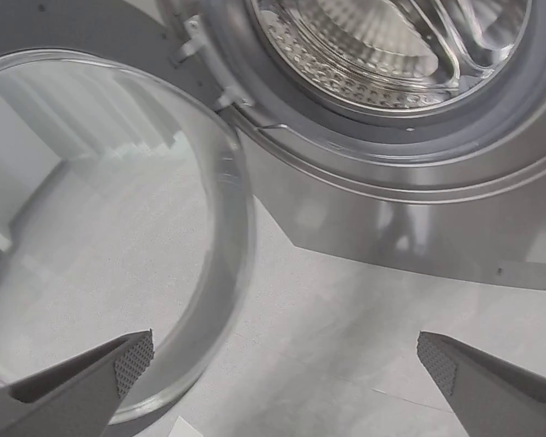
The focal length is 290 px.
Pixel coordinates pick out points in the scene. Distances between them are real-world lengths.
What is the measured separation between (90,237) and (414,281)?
4.583 feet

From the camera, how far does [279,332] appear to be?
0.593 meters

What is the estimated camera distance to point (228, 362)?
602 millimetres

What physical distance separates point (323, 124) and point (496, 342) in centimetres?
44.2

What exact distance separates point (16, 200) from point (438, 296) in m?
2.926

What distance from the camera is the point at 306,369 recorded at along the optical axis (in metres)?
0.514

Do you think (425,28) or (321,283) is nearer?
(425,28)

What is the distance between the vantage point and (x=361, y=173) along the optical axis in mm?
356

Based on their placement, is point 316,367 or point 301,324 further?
point 301,324

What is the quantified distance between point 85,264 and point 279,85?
49.37 inches

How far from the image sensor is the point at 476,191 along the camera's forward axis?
0.912 feet

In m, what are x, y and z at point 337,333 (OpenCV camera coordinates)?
(0.123, 0.224, 0.531)

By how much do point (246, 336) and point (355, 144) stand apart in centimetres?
48.6

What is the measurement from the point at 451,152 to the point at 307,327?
438mm

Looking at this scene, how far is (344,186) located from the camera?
391mm

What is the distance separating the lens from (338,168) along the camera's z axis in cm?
37.2

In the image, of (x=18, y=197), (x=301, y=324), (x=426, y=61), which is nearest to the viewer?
(x=426, y=61)

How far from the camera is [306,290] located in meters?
0.625

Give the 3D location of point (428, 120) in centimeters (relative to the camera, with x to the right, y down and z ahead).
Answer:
(18.2, -11.2, 29.6)

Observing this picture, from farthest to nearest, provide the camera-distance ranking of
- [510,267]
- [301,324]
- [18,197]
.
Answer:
[18,197] > [301,324] > [510,267]

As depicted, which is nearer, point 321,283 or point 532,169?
point 532,169

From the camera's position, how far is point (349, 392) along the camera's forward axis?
0.451 m

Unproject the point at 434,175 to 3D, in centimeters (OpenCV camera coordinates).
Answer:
(18.3, -4.6, 29.4)
